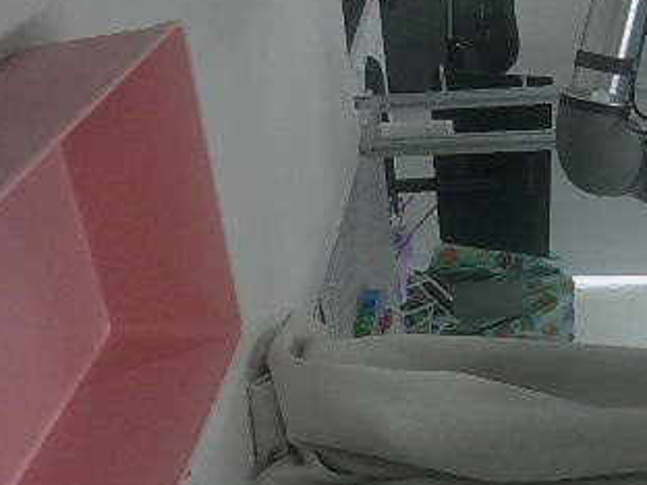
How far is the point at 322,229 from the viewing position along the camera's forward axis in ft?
4.23

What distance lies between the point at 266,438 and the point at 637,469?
1.202ft

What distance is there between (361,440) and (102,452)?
1.420 ft

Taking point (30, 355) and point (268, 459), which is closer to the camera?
point (30, 355)

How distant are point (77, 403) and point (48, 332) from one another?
5.0 cm

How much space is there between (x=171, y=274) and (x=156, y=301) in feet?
0.08

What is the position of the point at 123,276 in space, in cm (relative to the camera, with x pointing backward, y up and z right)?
(-61.9, -2.2, -12.8)

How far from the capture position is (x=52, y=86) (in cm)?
43.7

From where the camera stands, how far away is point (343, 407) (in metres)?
0.94

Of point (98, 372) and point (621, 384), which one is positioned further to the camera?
point (621, 384)

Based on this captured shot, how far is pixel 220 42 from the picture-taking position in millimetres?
870

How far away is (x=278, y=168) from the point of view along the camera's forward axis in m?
1.06

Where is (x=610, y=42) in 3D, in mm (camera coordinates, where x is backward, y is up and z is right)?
(-1109, 234, 336)

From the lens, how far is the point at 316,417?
0.95 metres

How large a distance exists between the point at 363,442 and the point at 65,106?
601 mm

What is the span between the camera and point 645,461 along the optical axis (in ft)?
2.89

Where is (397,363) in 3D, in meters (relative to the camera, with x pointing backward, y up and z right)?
(-1.037, -0.132, 0.080)

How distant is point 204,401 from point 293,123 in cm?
62.5

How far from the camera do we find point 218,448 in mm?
871

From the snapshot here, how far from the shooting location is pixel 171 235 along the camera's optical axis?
596mm

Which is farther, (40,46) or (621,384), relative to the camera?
(621,384)
